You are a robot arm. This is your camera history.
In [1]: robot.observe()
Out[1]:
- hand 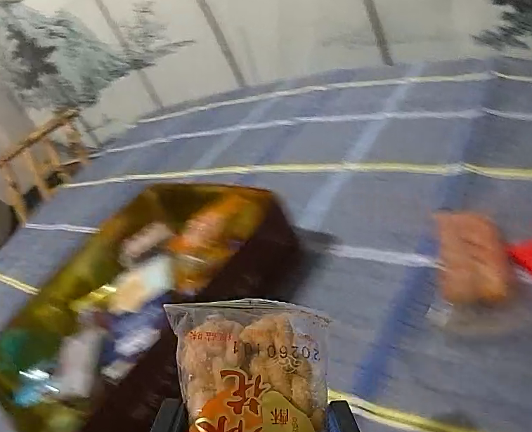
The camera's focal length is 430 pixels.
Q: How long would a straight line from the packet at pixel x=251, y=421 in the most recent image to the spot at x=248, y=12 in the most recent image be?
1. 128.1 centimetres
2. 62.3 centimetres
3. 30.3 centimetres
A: 1
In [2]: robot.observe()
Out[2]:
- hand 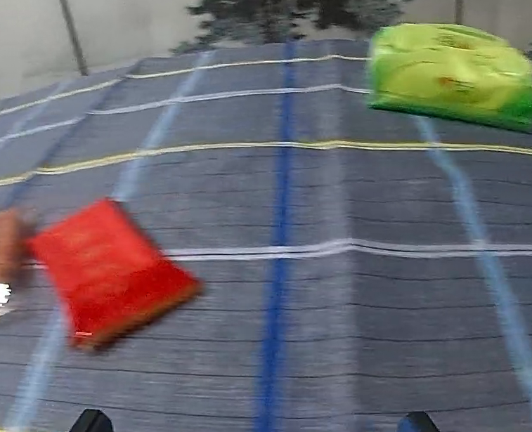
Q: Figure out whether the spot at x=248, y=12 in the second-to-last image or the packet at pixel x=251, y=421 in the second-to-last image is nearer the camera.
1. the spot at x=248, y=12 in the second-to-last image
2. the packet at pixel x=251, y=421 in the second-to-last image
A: 2
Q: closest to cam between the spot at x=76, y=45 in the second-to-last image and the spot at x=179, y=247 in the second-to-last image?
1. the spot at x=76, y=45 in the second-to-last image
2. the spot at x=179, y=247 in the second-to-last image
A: 2
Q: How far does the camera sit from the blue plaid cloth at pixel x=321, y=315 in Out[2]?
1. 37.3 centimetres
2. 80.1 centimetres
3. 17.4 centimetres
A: 3
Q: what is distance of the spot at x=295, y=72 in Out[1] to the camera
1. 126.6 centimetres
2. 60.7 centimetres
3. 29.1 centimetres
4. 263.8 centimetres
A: 1
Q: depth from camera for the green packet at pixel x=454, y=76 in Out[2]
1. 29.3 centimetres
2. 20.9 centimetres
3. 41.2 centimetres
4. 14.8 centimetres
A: 1
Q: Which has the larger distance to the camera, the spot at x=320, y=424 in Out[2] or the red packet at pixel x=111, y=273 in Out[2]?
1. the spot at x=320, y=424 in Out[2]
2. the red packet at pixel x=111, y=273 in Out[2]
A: 2
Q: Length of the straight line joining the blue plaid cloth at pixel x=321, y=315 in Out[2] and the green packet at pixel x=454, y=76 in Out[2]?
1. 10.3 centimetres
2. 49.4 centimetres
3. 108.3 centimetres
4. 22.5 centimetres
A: 4
